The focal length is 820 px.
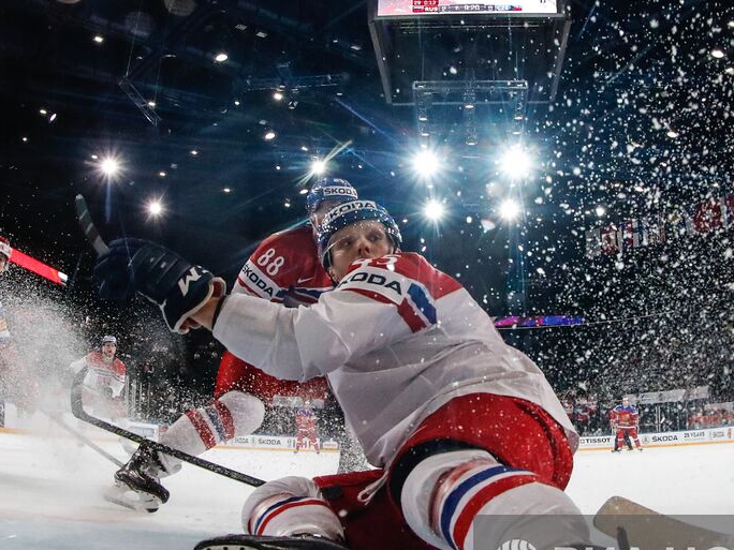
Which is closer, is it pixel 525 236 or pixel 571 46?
pixel 571 46

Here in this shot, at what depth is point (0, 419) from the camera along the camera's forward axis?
8.02m

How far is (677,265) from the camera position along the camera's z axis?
1306 centimetres

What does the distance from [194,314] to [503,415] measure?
64 centimetres

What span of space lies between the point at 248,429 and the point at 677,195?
10.3 metres

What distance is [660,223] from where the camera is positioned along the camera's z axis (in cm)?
1269

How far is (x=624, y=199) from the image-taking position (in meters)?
13.1

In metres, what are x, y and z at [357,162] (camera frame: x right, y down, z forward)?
(-0.10, -1.67, 12.10)

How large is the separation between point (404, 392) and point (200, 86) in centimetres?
895

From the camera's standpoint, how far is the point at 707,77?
30.3ft

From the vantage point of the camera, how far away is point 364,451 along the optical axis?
6.26ft

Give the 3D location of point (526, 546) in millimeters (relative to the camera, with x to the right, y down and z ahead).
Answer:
(242, 404, 1230)

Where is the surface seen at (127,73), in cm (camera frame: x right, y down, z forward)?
(-273, -236, 981)

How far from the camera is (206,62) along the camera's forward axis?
9627 mm

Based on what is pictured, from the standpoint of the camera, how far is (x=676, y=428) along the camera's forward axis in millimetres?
11602

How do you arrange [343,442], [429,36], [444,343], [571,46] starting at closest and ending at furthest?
[444,343] → [343,442] → [429,36] → [571,46]

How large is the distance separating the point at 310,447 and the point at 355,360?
7.94 m

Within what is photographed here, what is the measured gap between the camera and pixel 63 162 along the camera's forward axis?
11891 mm

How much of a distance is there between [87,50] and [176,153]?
2.66m

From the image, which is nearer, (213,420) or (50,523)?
(50,523)

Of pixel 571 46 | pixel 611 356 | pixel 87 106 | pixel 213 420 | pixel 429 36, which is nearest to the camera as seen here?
pixel 213 420

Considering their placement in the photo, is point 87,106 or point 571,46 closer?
point 571,46

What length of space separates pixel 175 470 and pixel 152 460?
138 millimetres
